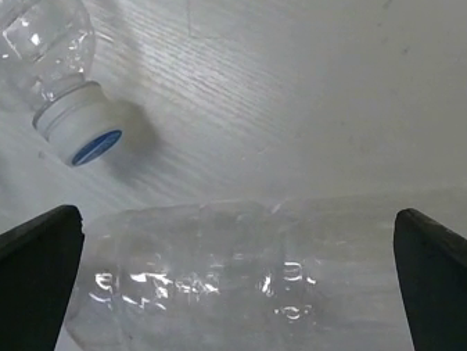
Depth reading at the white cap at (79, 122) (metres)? Close to 0.218 meters.
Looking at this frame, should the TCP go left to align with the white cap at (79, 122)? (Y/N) Y
